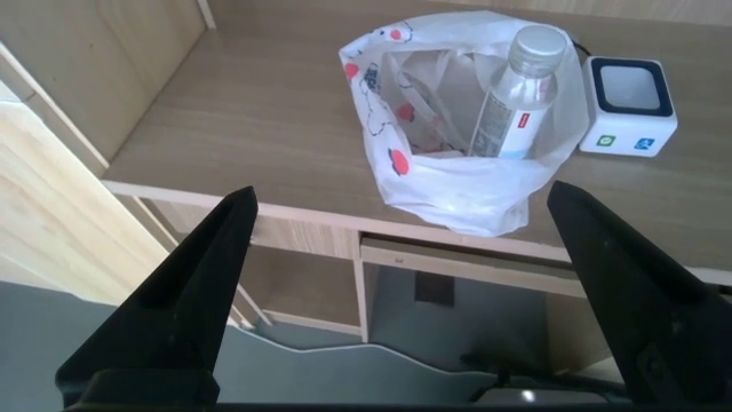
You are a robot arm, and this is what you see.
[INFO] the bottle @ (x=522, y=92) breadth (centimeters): 5
